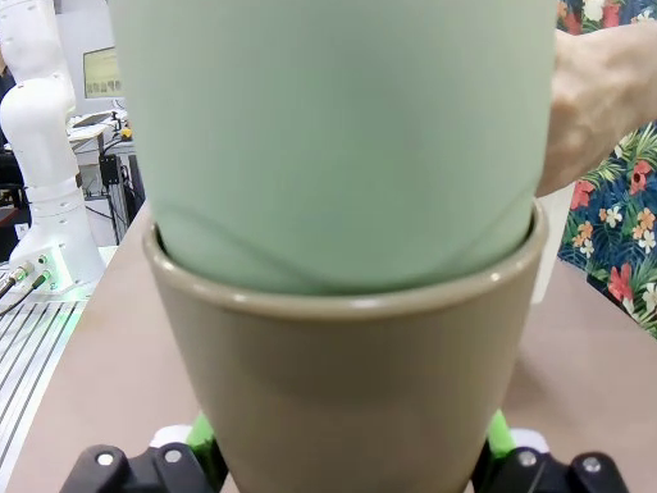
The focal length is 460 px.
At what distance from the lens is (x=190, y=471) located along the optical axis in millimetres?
89

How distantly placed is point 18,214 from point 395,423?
2.493 meters

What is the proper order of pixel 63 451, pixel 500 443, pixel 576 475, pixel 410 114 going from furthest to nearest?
pixel 63 451 → pixel 500 443 → pixel 576 475 → pixel 410 114

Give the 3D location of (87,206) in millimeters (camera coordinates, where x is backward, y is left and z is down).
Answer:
(-2293, 1327, -219)

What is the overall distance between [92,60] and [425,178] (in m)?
3.579

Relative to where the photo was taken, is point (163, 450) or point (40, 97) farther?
point (40, 97)

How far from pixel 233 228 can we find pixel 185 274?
13mm

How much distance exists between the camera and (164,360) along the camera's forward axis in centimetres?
40.0

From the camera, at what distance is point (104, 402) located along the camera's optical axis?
34.3cm

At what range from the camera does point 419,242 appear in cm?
6.5

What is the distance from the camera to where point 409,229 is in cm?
6.3

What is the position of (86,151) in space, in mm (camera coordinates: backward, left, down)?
(-2174, 1284, -504)

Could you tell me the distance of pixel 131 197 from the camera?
2454 mm

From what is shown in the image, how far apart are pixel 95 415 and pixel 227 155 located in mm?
356

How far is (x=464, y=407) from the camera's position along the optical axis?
3.13 inches

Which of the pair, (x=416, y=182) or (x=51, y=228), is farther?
(x=51, y=228)

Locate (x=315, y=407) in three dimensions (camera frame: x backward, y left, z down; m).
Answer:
(-0.072, 0.002, 0.027)

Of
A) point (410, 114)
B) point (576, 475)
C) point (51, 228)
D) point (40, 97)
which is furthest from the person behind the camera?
point (51, 228)

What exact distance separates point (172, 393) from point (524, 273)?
0.352 m

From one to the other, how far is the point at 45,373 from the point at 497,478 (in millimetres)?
683

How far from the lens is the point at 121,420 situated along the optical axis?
326 mm

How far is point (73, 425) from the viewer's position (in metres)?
0.315

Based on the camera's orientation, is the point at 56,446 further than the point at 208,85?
Yes
